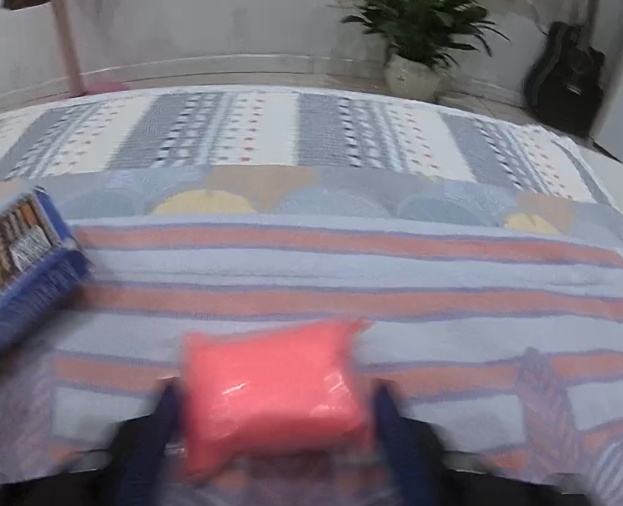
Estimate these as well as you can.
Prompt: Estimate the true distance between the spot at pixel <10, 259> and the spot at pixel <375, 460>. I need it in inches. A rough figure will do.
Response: Roughly 6 in

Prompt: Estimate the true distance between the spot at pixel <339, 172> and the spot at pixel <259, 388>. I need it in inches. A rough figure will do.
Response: Roughly 6 in

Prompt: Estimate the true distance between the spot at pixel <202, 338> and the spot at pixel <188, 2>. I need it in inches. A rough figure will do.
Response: Roughly 59 in

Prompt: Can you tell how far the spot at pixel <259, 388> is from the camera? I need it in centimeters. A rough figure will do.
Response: Roughly 10 cm

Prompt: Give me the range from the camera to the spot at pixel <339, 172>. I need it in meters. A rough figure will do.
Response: Roughly 0.22 m

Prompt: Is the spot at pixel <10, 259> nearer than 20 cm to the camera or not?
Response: Yep

